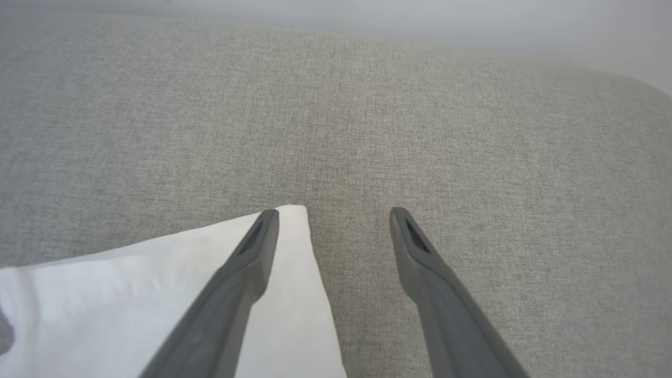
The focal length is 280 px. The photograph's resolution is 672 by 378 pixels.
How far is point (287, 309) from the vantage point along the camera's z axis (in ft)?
0.390

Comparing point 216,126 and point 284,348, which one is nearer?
point 284,348

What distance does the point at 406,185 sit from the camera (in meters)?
0.145

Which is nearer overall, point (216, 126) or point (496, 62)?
point (216, 126)

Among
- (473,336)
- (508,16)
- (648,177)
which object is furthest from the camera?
(508,16)

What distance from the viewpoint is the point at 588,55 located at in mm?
321

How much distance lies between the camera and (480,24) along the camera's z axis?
11.94 inches

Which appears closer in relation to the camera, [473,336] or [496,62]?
[473,336]

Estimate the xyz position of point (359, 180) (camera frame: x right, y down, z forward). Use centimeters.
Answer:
(1.2, -0.5, 14.5)

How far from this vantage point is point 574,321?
0.408 feet

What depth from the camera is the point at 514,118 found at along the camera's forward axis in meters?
0.170

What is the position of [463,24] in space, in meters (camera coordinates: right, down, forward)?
(0.139, -0.178, 0.306)

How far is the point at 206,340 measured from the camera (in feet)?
0.197

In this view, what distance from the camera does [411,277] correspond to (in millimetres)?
83

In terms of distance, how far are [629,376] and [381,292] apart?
0.131 m

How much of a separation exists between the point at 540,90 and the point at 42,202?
0.292m

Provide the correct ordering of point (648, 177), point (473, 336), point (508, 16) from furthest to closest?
point (508, 16) > point (648, 177) > point (473, 336)

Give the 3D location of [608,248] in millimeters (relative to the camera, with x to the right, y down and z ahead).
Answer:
(149, 32, 141)

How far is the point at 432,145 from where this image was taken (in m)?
0.157

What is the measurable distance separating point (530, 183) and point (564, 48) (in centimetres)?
27.9

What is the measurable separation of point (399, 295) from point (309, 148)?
87 mm

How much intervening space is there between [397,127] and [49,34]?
23.3cm

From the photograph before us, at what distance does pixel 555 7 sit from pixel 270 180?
0.340 metres
